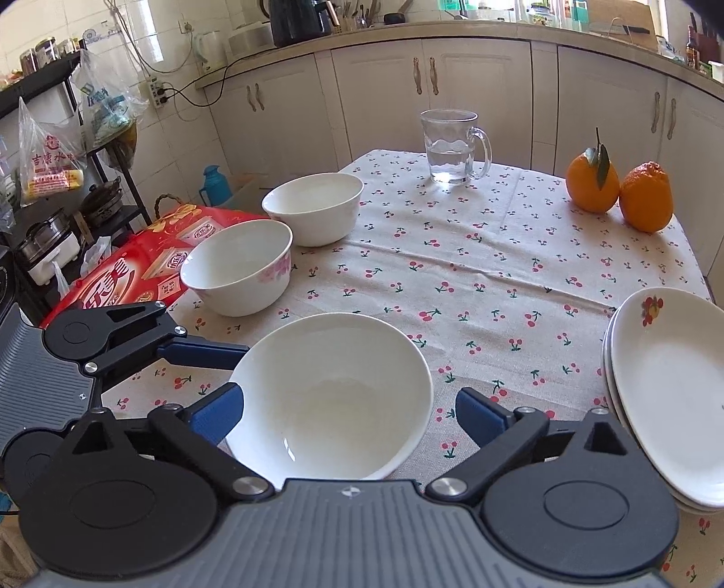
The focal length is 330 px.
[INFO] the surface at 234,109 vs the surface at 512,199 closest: the surface at 512,199
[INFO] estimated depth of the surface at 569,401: 19.3 cm
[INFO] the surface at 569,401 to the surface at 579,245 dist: 20.7 cm
